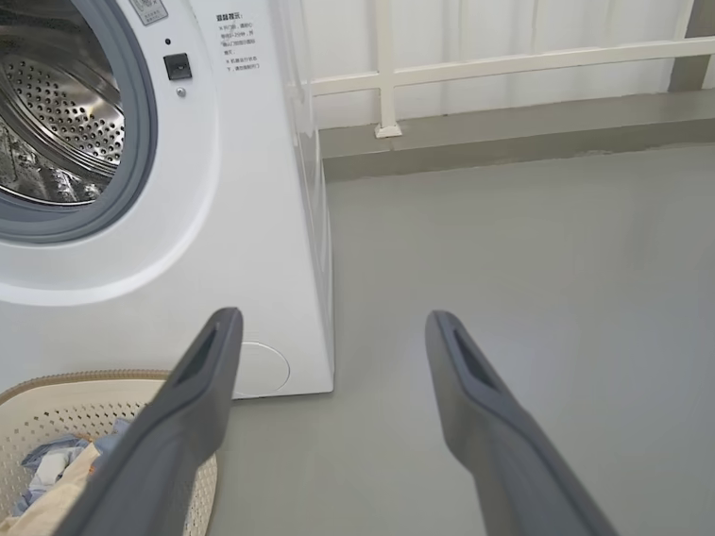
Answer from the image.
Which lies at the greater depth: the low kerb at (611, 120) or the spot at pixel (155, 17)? The low kerb at (611, 120).
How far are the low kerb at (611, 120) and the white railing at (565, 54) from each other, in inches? 8.3in.
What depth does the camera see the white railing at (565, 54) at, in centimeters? 119.4cm.
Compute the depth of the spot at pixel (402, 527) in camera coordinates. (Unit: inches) 20.1in.
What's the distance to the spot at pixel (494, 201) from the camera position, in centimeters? 108.8cm.
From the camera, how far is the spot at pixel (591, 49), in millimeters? 1194mm.
